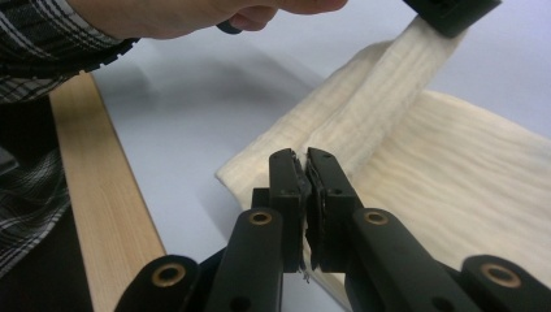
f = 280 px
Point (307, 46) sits 10.2 inches from the camera.
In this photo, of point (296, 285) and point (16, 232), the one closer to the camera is point (296, 285).
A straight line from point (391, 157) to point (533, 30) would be 7.5 inches long.
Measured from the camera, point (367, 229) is 2.6 inches away.
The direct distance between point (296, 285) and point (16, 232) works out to 9.8 inches.
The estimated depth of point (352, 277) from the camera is 2.9 inches.
